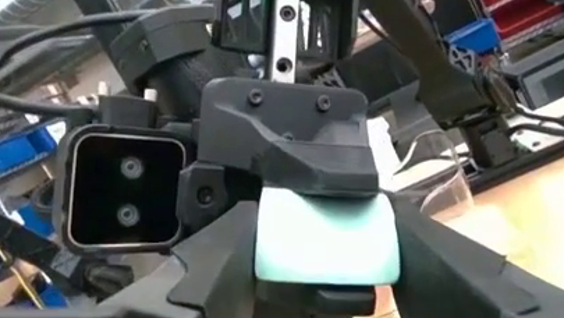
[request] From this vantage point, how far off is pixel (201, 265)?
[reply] 0.071 metres or so.
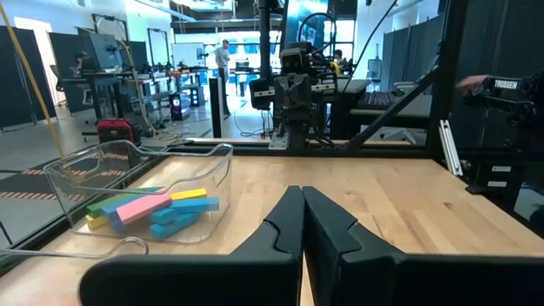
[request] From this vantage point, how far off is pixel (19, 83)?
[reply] 4.413 metres or so.
